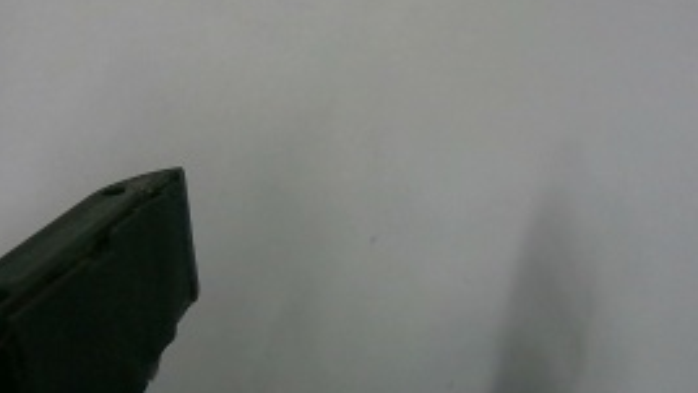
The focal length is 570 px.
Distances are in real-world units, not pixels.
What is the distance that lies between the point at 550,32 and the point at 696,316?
9.4 cm

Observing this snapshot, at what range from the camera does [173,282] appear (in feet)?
0.290

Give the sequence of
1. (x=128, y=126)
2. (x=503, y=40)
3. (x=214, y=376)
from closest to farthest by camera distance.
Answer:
(x=214, y=376)
(x=128, y=126)
(x=503, y=40)

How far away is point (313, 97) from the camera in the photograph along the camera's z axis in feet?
0.508

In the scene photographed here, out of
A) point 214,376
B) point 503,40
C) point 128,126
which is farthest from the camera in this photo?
point 503,40

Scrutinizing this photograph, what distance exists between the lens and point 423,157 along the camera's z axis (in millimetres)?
150

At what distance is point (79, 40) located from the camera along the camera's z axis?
6.16 inches

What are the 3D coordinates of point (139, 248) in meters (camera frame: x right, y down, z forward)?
(-0.028, 0.007, 0.080)

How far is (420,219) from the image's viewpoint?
143 mm

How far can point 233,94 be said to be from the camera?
0.153 metres

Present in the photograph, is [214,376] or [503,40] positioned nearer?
[214,376]

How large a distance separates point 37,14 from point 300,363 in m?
0.115

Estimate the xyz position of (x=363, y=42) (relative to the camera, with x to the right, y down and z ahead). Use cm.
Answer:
(0.4, -4.5, 16.4)

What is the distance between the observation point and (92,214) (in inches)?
3.13

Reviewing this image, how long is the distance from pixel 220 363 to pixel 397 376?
3.8 centimetres

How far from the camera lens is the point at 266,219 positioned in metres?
0.140

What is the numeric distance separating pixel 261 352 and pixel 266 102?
2.53 inches

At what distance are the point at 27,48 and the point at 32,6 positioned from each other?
0.014 m

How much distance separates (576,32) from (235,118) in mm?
109

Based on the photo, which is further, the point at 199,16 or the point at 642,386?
the point at 199,16

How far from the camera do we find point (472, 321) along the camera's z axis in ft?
0.439

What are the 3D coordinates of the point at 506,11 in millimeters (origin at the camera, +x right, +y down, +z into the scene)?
(50, -59, 173)
